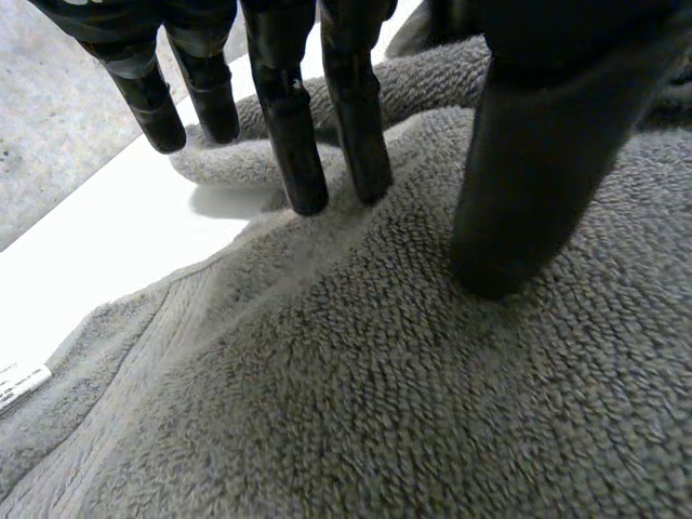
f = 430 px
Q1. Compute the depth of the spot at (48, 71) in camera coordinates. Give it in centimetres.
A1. 55.1 cm.

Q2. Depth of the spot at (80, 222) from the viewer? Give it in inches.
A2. 17.5 in.

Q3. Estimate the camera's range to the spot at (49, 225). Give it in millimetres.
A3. 489 mm.

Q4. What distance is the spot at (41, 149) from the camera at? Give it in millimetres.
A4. 538 mm.

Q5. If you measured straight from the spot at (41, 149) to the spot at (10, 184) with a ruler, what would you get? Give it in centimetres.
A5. 6.2 cm.

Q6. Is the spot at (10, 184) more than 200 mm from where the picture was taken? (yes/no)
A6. Yes.

